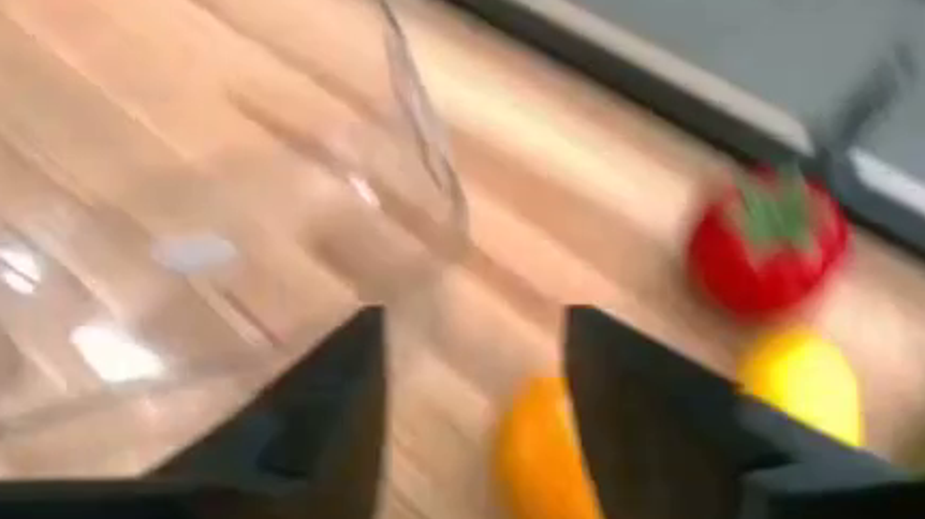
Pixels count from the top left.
> the fruit at (769, 234) broader than 10cm
Yes or no?
No.
> Checking: how far is the fruit at (769, 234) from my camera right now?
30.0cm.
> Between the yellow lemon at (793, 365) and the fruit at (769, 234), what's the distance?
5.6cm.
